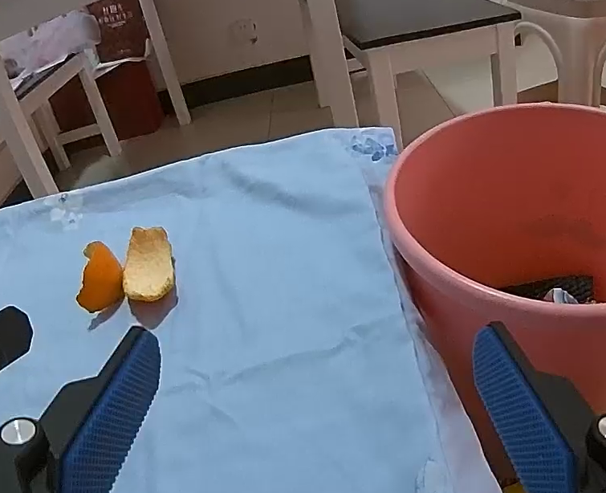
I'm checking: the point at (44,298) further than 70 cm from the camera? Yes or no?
No.
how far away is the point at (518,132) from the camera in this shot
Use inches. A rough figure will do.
14
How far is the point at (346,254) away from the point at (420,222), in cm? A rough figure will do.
6
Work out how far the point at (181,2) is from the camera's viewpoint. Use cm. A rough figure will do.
171
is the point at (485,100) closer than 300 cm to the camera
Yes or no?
Yes.
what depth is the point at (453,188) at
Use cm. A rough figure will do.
36
